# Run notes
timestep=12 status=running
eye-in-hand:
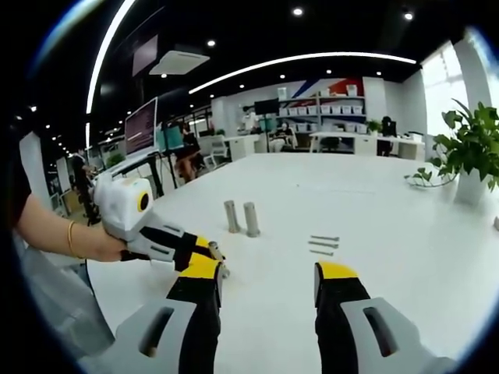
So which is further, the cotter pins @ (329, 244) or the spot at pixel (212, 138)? the spot at pixel (212, 138)
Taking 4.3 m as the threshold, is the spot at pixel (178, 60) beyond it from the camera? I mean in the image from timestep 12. no
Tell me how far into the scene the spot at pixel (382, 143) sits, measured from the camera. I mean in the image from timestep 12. roughly 2.68 m
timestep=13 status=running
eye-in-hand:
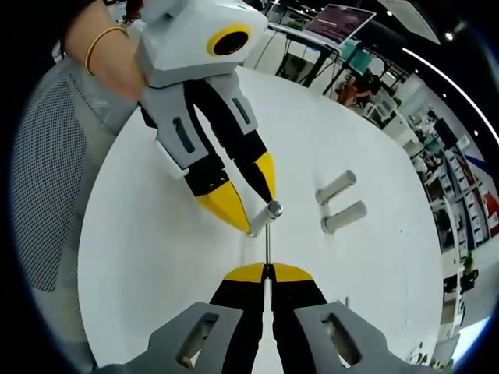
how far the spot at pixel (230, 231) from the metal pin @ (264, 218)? roughly 0.05 m
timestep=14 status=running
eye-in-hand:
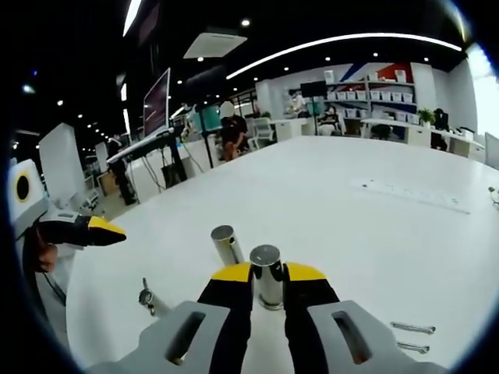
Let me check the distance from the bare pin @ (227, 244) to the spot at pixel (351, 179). roughly 0.30 m
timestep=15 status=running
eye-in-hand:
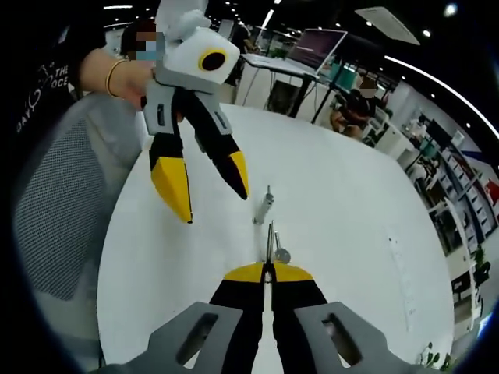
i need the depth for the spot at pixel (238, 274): roughly 0.09 m
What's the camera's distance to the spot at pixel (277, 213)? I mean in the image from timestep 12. roughly 0.38 m
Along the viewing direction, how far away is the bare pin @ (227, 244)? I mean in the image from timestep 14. roughly 0.12 m
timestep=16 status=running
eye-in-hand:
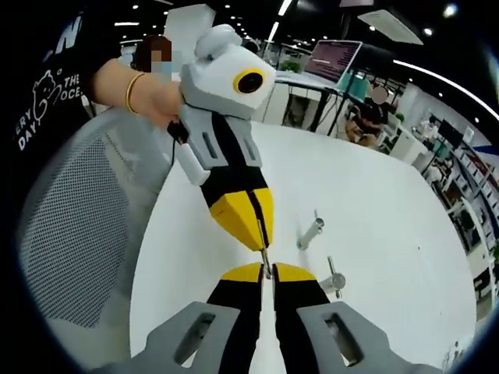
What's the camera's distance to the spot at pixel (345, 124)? roughly 1.88 m
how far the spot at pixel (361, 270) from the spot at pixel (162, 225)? roughly 0.32 m
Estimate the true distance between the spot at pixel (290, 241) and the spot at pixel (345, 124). roughly 2.20 m
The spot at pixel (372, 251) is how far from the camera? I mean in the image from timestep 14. roughly 0.14 m
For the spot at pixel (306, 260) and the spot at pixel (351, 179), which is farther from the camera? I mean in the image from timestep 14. the spot at pixel (351, 179)
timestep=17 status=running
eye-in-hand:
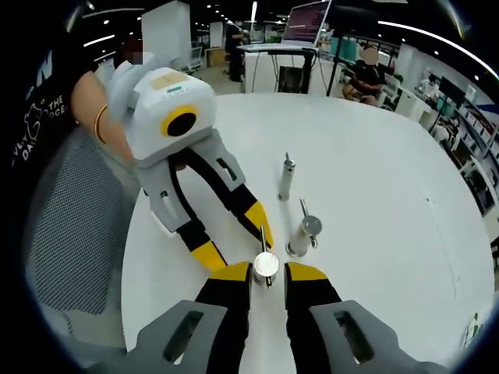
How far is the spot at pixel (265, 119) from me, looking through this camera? roughly 0.37 m
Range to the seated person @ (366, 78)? roughly 1.39 m
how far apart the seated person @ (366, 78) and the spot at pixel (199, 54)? roughly 3.38 m
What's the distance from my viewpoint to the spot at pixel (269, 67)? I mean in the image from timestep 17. roughly 1.53 m
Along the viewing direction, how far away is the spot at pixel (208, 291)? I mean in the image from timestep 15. roughly 0.17 m
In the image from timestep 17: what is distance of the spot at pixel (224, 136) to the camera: roughly 0.32 m
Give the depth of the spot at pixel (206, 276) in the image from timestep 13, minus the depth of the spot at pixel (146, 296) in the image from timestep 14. 0.07 m
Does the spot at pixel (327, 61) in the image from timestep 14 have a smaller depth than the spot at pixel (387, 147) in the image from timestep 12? no
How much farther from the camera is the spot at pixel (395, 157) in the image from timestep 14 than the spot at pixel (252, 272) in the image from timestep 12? 0.18 m
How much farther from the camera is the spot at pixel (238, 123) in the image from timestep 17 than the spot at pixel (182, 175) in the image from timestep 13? 0.26 m
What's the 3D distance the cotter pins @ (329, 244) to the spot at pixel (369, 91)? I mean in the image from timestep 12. roughly 5.57 m
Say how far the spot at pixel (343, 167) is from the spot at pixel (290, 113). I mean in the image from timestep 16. roughly 1.97 m
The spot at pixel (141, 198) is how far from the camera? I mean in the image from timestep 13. roughly 0.15 m
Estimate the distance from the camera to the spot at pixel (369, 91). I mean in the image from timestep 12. roughly 3.54 m
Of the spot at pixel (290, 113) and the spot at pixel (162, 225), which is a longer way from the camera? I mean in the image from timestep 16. the spot at pixel (290, 113)
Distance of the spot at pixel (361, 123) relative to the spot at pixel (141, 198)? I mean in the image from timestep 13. roughly 0.67 m
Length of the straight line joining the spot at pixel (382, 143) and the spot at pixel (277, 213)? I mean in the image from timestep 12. roughly 3.60 m
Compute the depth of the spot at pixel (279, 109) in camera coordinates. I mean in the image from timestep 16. roughly 1.82 m
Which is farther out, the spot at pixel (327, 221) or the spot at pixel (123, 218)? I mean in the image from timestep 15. the spot at pixel (327, 221)
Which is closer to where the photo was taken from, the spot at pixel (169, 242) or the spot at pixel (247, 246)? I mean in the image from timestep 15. the spot at pixel (169, 242)
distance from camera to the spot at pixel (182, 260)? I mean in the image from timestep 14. roughly 0.19 m
